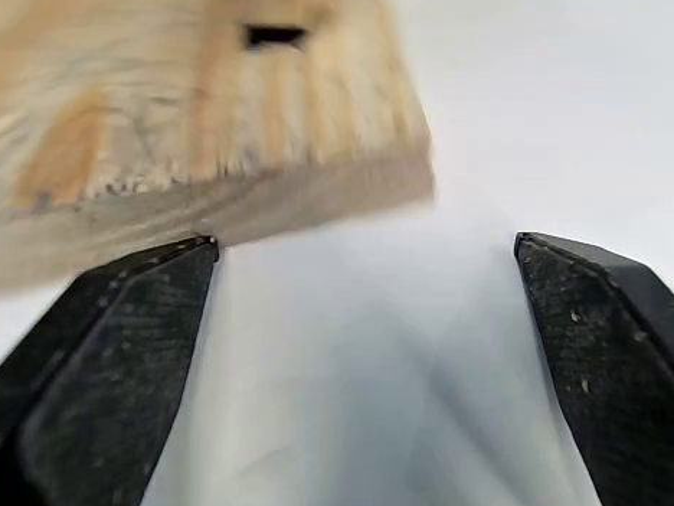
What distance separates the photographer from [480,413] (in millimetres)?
86

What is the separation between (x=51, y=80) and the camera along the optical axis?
0.110 m

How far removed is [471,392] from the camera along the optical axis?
8.7cm

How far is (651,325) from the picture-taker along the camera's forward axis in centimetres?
5.7

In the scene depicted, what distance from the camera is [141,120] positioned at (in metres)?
0.100

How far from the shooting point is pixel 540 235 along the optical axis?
8.9 centimetres

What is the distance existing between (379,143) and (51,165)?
0.237 feet

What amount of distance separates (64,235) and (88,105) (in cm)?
3.2

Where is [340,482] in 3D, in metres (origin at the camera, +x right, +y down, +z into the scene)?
(0.001, 0.043, 0.083)

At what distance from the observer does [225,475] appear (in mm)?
86

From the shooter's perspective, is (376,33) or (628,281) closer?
(628,281)

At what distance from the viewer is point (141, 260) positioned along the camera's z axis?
3.07 inches

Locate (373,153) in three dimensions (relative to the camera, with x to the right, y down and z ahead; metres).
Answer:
(0.009, -0.023, 0.099)

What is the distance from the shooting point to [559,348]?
7.8 centimetres

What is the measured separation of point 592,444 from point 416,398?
0.102ft

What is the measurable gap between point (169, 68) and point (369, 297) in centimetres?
7.3

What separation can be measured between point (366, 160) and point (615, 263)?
2.13 inches

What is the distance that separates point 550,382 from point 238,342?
65 mm

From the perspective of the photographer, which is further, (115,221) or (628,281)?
(115,221)

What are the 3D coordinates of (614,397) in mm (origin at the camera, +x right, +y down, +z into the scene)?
(40, 21, 63)

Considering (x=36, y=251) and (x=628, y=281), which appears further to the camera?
(x=36, y=251)
